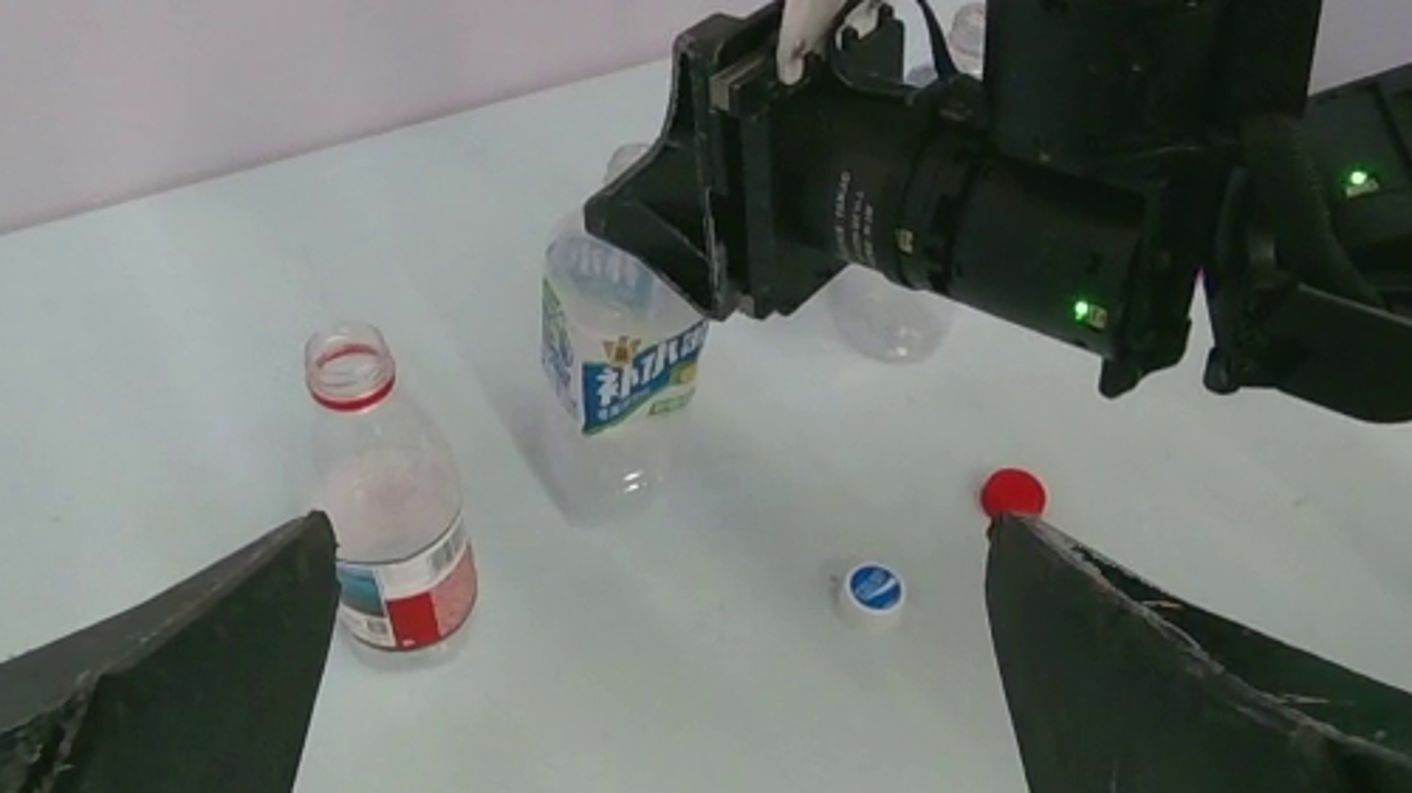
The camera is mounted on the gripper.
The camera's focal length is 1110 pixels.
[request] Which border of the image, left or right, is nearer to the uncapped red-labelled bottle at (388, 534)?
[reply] left
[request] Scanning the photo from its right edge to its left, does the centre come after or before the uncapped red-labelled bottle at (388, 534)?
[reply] before
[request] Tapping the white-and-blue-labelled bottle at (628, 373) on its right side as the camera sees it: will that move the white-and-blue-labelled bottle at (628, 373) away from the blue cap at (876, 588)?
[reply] yes
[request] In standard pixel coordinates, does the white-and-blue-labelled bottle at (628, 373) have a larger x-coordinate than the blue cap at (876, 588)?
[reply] no
